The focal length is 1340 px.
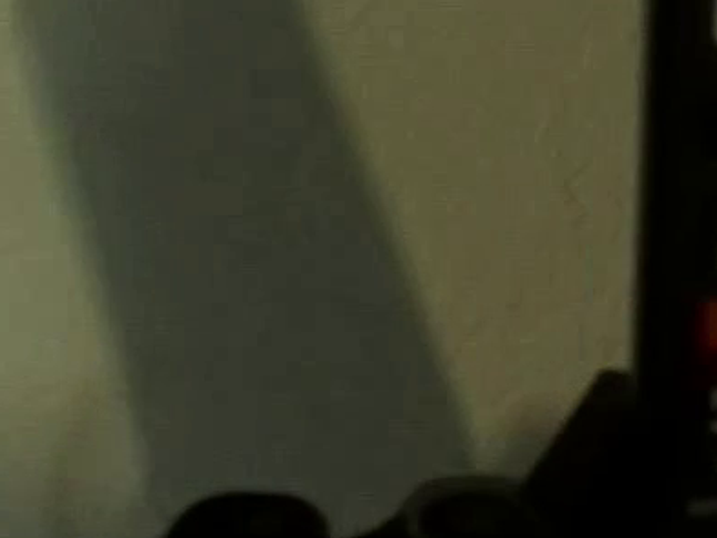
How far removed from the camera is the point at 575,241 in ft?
0.849

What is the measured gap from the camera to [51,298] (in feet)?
1.121

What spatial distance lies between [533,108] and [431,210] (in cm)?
3.0

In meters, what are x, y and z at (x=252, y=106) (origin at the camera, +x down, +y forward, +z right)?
(-0.038, 0.320, -0.024)

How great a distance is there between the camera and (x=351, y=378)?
0.281 metres

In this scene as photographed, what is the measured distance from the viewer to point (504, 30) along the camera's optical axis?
0.283 metres

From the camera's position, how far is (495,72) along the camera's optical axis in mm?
282

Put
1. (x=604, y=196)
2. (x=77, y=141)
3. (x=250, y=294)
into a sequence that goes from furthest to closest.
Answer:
1. (x=77, y=141)
2. (x=250, y=294)
3. (x=604, y=196)

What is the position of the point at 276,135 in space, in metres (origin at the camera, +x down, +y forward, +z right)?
(-0.030, 0.313, -0.018)

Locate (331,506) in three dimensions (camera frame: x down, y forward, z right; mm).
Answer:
(49, 276, -5)

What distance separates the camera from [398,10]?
302mm

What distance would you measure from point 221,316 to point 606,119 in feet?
0.328

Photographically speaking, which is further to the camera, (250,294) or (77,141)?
(77,141)

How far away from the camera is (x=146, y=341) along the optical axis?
0.319m

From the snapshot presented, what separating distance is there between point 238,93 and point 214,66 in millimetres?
12

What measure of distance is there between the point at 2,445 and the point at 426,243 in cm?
12.4

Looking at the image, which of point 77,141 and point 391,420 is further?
point 77,141

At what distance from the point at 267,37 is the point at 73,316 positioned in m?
0.082

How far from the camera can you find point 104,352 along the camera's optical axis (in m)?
0.326

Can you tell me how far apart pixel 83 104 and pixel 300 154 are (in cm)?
7.5

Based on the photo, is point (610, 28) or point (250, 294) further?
point (250, 294)

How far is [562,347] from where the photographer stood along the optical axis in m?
0.254

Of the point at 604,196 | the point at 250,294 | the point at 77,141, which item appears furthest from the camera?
the point at 77,141
